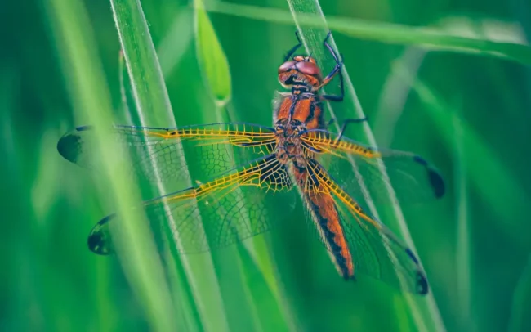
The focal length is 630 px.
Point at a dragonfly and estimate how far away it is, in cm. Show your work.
Location: (273, 179)
Edges: (57, 146), (439, 195)
Span in pixels = sqrt((439 - 57)^2 + (195 - 146)^2) = 385 px
Real span ≈ 6.8 cm
Distance from the camera = focal length * real span / span in pixels = 630 * 6.8 / 385 = 11.1 cm
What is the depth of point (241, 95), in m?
0.120
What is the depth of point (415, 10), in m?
0.118
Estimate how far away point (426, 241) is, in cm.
11.7
